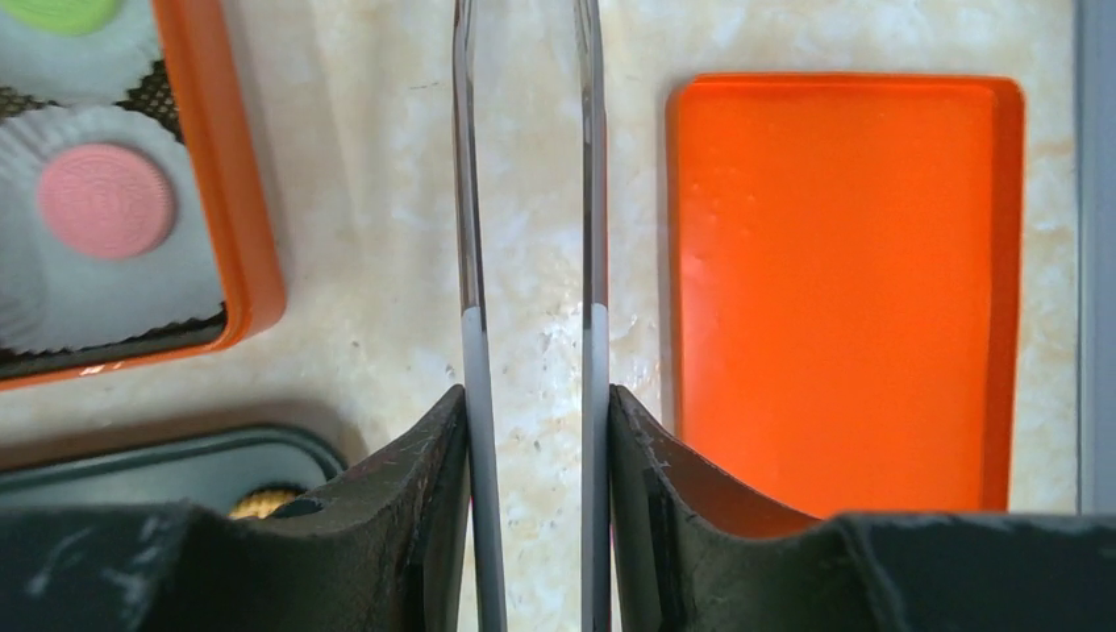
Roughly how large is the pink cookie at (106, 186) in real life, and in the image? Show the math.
Physical span ≈ 4.4 cm
Edges: (106, 144), (106, 258)
Apparent span = 258 - 144 = 114 px
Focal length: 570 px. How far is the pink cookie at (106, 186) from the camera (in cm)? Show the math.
Distance from the camera = focal length × physical span / apparent span = 570 × 4.4 / 114 = 22.0 cm
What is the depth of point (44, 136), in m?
0.21
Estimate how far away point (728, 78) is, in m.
0.27
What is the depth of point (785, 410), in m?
0.31
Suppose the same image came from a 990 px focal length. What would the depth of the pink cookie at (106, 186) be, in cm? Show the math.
Distance from the camera = focal length × physical span / apparent span = 990 × 4.4 / 114 = 38.2 cm
